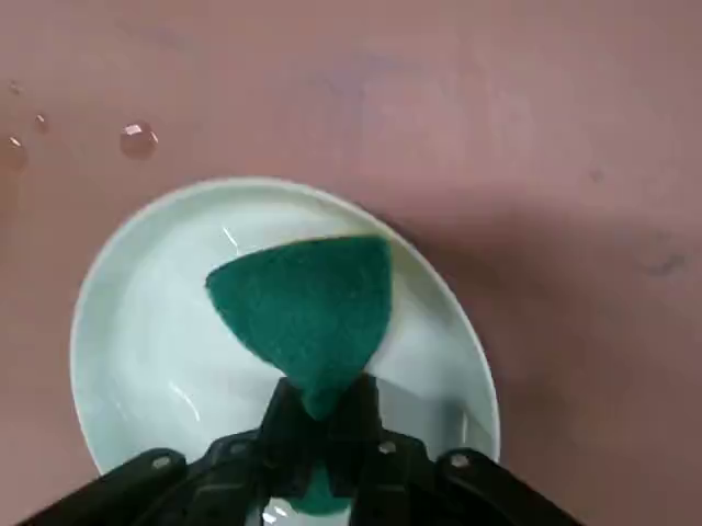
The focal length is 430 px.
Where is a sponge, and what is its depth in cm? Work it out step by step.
Position in the image: (305, 304)
Endpoints: (257, 355), (381, 237)
Size in the image = √((381 - 257)² + (355 - 237)²) = 171 px
Real size ≈ 5.6 cm
Depth = focal length × real size / size in the image = 430 × 5.6 / 171 = 14.1 cm
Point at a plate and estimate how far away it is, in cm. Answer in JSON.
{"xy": [165, 378], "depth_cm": 19.8}
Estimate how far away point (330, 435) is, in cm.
11.2
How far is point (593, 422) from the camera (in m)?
0.15
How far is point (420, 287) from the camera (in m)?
0.15
